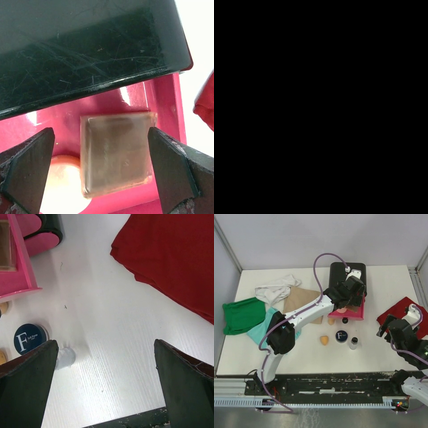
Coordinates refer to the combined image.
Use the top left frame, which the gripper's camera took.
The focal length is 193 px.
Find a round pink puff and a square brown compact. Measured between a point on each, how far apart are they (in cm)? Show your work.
Round pink puff: at (60, 180), depth ≈ 16.4 cm
Square brown compact: at (116, 154), depth ≈ 15.9 cm
Gap across the image ≈ 5.3 cm
Depth gap = 16.4 - 15.9 = 0.5 cm
Straight-line distance = √(gap across the image² + depth gap²) = √(5.3² + 0.5²) = 5.3 cm
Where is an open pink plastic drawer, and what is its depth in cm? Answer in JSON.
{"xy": [167, 103], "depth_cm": 15.7}
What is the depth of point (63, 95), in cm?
11.3
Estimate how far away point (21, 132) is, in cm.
16.4
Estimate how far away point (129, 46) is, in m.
0.12
